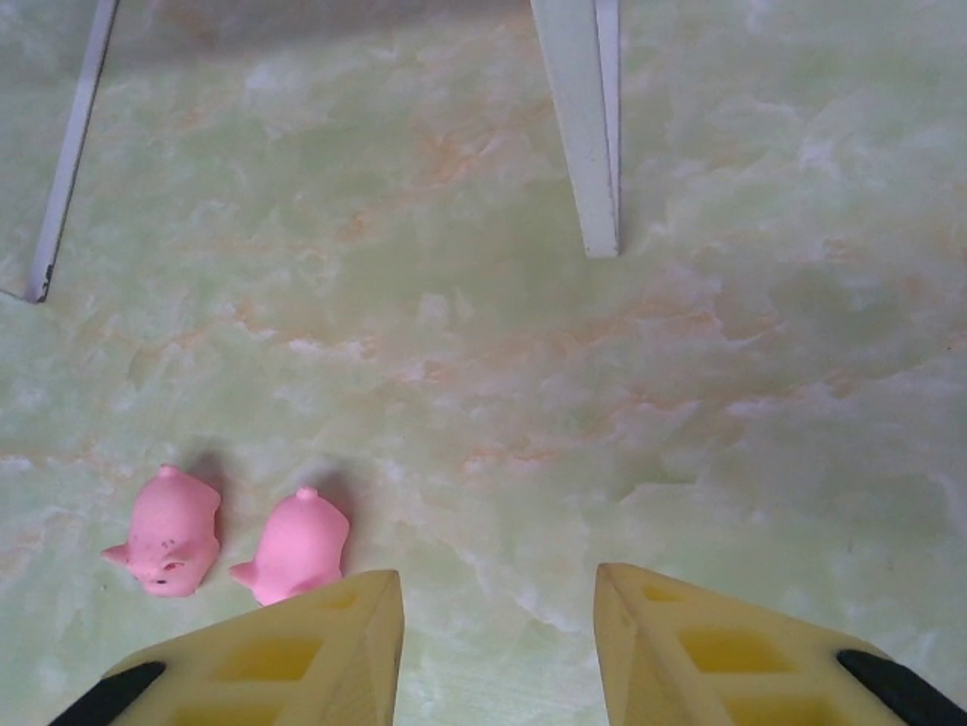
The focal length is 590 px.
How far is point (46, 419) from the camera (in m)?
0.275
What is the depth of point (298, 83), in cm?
29.0
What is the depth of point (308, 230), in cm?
26.6
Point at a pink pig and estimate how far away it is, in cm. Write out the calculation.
Location: (169, 551)
Edge pixels: (133, 511), (213, 560)
Span in pixels = sqrt((213 - 133)^2 + (560 - 511)^2) = 94 px
Actual span ≈ 3.5 cm
Depth = focal length * actual span / span in pixels = 590 * 3.5 / 94 = 22.0 cm
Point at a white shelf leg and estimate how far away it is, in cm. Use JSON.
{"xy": [579, 31], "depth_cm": 11.8}
